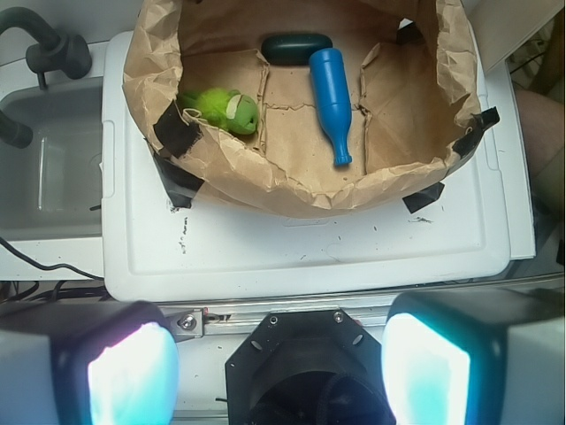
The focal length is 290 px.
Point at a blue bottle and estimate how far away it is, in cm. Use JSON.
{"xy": [327, 62], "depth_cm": 27.1}
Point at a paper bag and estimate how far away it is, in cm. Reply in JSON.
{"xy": [419, 126], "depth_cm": 29.2}
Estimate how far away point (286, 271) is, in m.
0.29
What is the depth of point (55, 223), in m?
0.37
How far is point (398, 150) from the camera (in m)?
0.29
